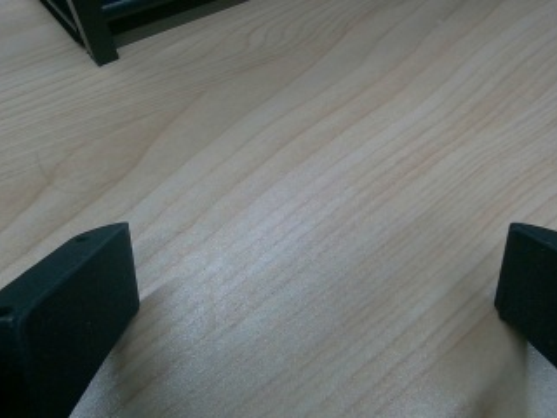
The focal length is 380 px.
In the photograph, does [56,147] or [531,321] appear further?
[56,147]

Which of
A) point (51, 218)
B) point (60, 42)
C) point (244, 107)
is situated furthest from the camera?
point (60, 42)

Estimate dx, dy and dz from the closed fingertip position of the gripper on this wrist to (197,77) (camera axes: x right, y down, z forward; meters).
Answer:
(-0.037, -0.050, 0.009)

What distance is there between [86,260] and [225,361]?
32 millimetres

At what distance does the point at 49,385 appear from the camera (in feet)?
0.151

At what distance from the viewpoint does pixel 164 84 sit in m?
0.120

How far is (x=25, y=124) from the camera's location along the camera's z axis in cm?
11.0

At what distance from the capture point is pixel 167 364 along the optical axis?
0.069 metres

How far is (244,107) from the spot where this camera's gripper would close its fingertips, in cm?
4.4

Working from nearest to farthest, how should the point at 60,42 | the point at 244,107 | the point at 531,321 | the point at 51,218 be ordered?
the point at 531,321 → the point at 51,218 → the point at 244,107 → the point at 60,42

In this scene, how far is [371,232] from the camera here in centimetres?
8.6

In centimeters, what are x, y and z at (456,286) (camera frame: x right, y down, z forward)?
(3.7, 1.6, 7.8)

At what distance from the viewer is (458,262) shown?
0.267 ft

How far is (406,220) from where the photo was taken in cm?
8.8

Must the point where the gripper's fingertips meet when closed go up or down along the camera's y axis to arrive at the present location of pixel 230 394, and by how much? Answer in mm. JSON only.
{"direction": "down", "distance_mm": 25}

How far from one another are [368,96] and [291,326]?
0.076 m

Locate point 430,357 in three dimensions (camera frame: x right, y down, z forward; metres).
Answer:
(0.028, 0.028, 0.069)

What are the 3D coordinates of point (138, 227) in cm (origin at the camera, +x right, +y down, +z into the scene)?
(-3.2, 0.4, 8.8)

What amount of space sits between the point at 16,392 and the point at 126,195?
5.7cm

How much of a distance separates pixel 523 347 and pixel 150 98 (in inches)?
4.50

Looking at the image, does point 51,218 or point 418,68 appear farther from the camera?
point 418,68

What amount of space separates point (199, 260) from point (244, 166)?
29 millimetres

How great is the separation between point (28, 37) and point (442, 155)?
15.0cm

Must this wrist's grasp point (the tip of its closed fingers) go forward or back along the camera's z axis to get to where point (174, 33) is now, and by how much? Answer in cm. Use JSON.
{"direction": "forward", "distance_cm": 2.5}

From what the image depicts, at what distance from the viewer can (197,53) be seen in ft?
0.430

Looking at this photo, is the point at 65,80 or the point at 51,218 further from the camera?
the point at 65,80

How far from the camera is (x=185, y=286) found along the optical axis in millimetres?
78
